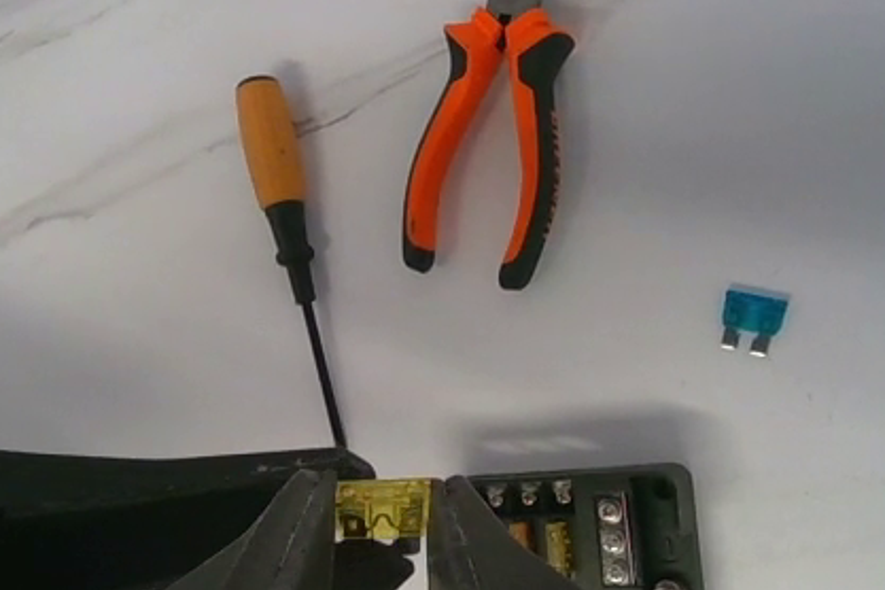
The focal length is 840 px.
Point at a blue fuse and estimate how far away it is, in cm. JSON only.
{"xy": [756, 313], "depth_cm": 26.6}
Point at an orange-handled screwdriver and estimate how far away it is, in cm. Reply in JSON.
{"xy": [259, 100], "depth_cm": 33.9}
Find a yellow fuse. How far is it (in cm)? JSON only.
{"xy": [383, 512], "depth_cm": 13.9}
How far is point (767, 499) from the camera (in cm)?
26.7
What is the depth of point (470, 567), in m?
0.097
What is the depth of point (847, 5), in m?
0.254
